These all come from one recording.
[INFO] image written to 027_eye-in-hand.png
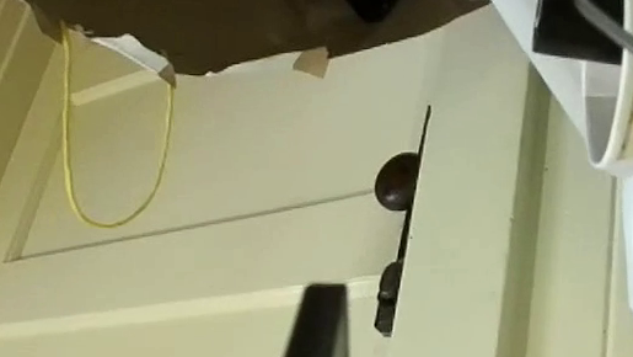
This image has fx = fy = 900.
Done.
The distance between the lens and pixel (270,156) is 102.0 centimetres.
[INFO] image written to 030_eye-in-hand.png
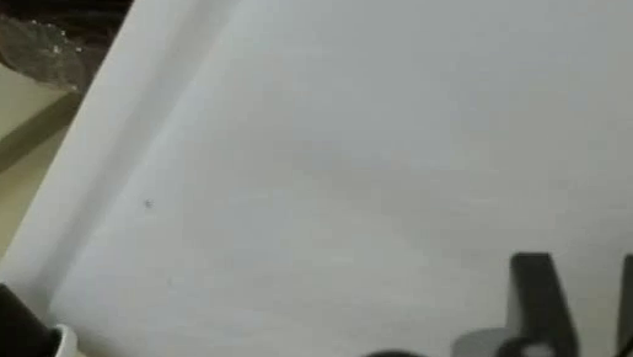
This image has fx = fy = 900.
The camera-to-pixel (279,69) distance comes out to 20.5 centimetres.
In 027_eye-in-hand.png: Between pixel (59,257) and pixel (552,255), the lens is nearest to pixel (552,255).
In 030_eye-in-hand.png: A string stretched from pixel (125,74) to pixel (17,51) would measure 31.6 centimetres.
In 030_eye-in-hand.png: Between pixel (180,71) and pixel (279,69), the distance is 3.0 centimetres.
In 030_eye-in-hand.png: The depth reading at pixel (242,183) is 23.2 centimetres.
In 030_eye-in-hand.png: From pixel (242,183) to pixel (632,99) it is 10.3 centimetres.
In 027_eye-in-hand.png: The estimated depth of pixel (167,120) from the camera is 118.4 centimetres.
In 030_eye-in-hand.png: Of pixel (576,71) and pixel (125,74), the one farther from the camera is pixel (125,74).
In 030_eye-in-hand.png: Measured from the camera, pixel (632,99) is 16.6 centimetres away.
